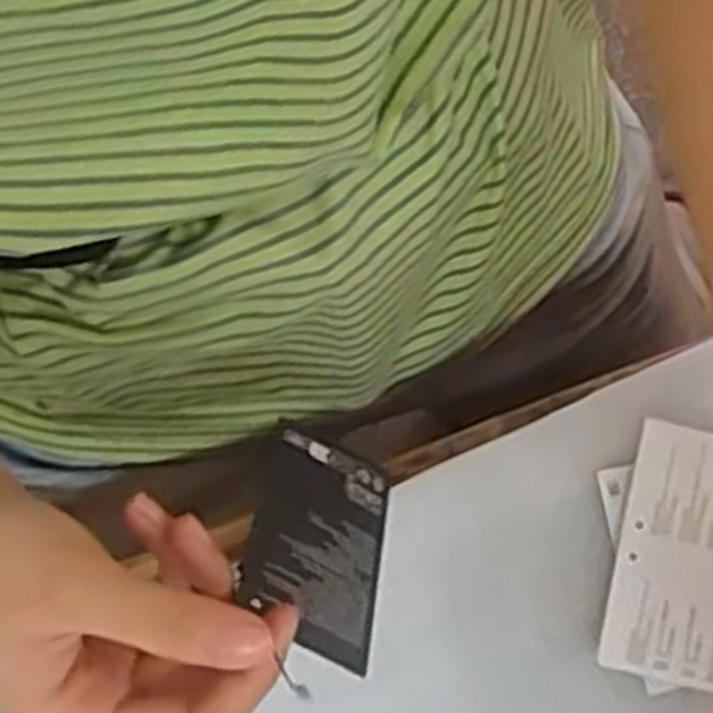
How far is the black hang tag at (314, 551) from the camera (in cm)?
36.2
